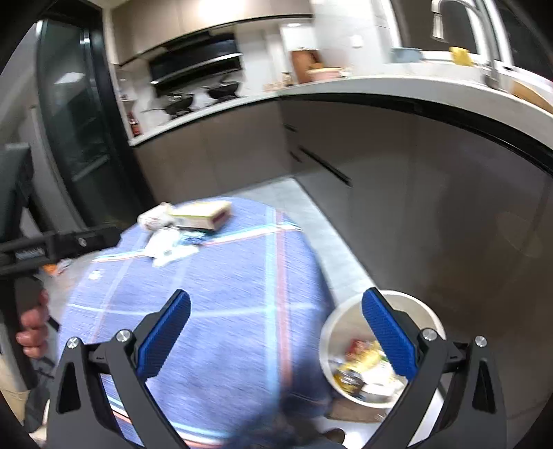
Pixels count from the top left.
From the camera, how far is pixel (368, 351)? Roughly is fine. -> Roughly 38 cm
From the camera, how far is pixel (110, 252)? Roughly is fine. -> Roughly 43 cm
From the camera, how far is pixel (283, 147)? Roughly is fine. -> Roughly 170 cm
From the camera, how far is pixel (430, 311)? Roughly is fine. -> Roughly 26 cm
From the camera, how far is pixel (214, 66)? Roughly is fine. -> Roughly 151 cm
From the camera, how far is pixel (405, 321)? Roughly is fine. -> Roughly 7 cm
